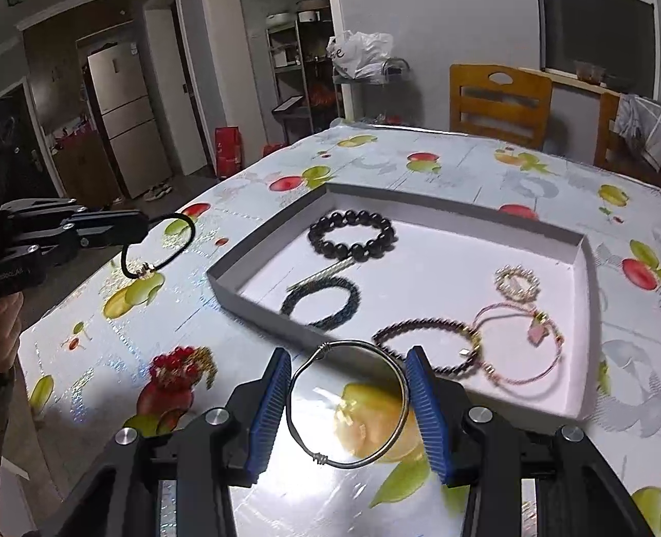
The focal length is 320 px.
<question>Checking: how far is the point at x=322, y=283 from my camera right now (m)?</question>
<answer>0.272 metres</answer>
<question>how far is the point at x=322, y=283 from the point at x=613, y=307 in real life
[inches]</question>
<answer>10.7 inches</answer>
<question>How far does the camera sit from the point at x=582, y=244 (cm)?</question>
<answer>22.1 centimetres</answer>
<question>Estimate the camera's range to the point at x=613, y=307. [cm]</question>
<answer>19.7 centimetres</answer>
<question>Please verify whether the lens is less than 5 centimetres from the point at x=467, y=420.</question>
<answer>no</answer>
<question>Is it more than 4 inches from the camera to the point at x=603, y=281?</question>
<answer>yes</answer>
